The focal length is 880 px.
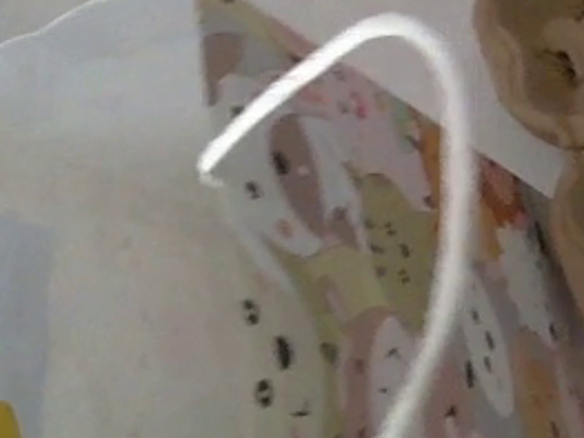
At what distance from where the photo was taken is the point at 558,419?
331 millimetres

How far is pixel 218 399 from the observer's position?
1.175 ft

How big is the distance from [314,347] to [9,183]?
14.4 cm

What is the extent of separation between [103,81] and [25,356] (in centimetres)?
8.9

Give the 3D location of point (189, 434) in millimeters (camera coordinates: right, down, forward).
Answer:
(-36, 79, 341)

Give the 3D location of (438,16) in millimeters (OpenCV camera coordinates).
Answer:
(85, -118, 496)

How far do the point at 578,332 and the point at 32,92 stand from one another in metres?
0.256

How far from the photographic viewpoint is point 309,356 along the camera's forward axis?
0.660ft

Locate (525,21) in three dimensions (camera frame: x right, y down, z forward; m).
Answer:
(0.115, -0.098, 0.416)

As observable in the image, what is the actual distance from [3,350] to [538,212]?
23.1 cm

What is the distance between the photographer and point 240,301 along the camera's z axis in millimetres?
187

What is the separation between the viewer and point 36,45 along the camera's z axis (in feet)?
0.862

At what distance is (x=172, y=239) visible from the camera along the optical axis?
35.9cm

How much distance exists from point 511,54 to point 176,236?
172 millimetres

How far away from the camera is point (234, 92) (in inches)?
8.48

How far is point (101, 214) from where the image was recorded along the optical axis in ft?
1.083

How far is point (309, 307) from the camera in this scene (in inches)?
8.16
